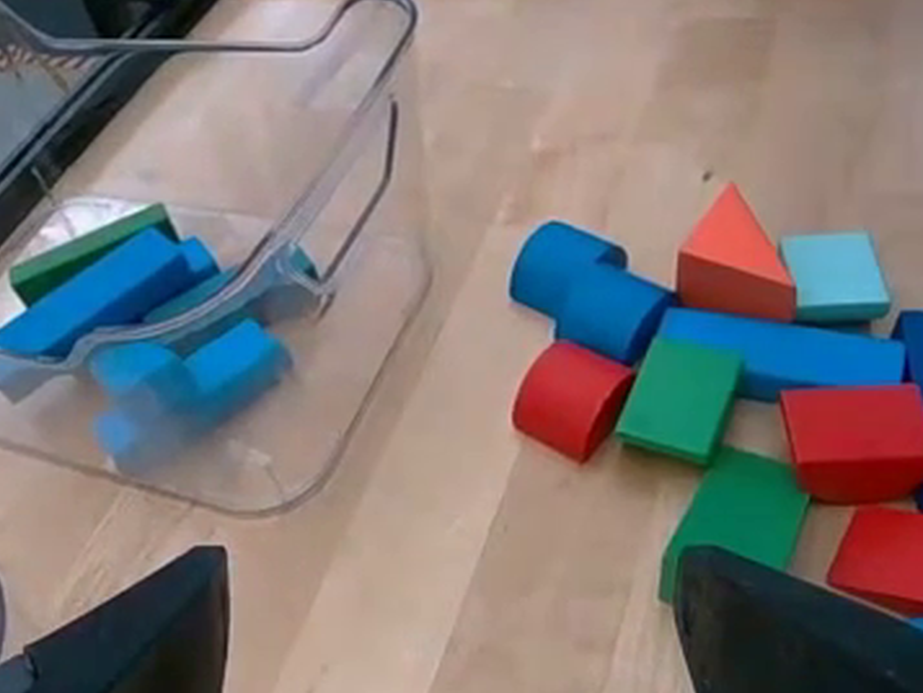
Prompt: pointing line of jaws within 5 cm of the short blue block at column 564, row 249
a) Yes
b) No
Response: b

